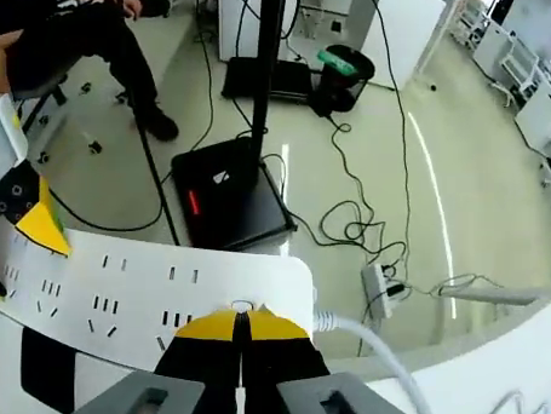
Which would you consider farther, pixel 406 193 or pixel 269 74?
pixel 406 193

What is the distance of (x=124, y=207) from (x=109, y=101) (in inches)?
26.95

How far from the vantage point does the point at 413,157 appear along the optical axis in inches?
48.48

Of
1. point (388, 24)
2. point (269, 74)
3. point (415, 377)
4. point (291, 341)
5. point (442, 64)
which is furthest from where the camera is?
point (442, 64)

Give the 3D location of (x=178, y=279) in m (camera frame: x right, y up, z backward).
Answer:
(-0.049, -0.038, -0.122)

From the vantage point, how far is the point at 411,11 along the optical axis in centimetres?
92.5

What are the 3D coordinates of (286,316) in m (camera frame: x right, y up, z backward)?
(0.007, -0.056, -0.122)

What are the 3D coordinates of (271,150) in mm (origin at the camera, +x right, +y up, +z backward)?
(-14, 249, -1113)

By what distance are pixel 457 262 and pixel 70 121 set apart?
2131mm

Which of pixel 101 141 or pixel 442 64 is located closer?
pixel 101 141

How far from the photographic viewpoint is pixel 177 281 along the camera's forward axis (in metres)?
0.122

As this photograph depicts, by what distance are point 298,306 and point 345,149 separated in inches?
45.19

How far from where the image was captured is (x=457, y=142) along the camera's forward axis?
139.2 centimetres

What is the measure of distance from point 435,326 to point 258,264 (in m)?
1.137

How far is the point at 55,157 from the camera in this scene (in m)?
0.890

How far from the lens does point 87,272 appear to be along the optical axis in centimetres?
11.2

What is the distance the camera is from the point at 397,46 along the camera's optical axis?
116.2 cm

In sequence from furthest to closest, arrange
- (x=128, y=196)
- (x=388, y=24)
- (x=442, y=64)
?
(x=442, y=64), (x=388, y=24), (x=128, y=196)

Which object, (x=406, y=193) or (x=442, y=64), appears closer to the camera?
(x=406, y=193)

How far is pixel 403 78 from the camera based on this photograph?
1.366 metres

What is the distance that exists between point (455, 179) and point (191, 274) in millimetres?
1591

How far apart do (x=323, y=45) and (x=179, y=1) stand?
4.997 ft

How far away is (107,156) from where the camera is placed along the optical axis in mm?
955
